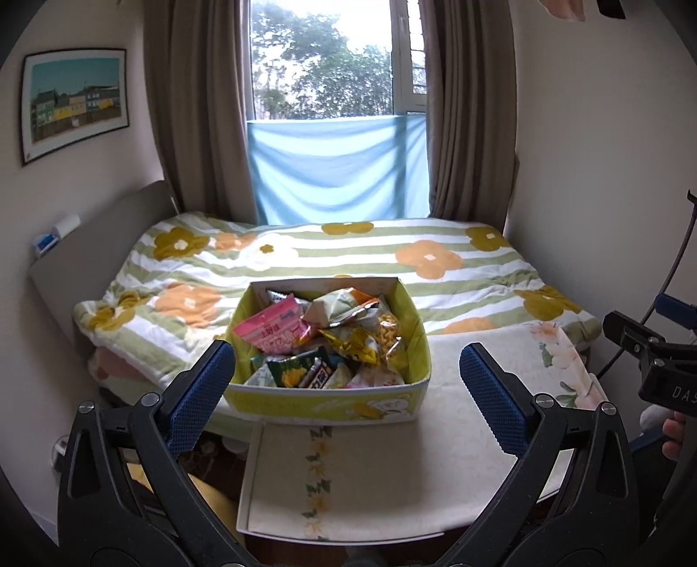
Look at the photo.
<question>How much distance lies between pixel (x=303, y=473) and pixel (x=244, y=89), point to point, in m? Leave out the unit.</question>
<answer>1.72</answer>
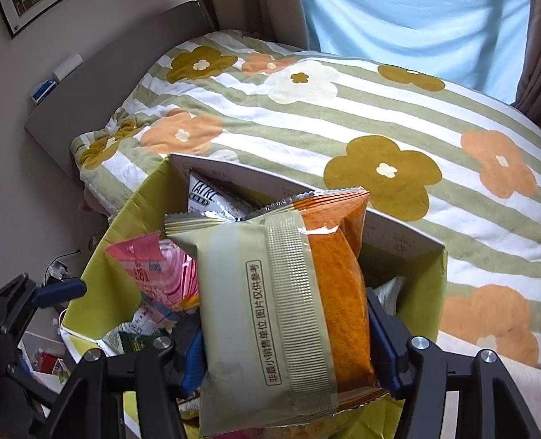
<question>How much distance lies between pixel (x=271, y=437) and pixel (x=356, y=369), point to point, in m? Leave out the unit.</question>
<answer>0.16</answer>
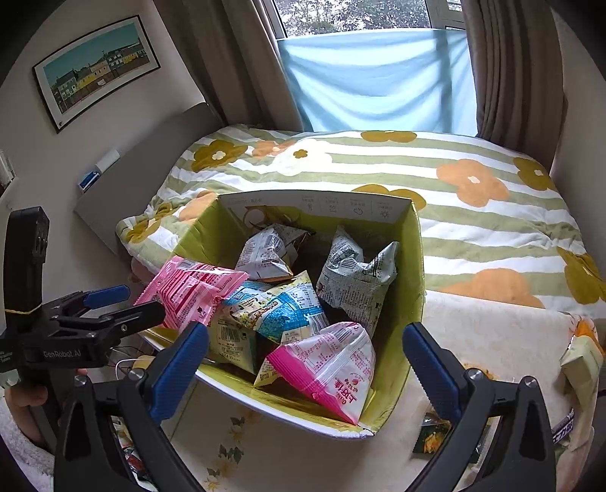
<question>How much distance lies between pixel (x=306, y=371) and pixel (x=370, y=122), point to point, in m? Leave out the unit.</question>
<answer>1.44</answer>
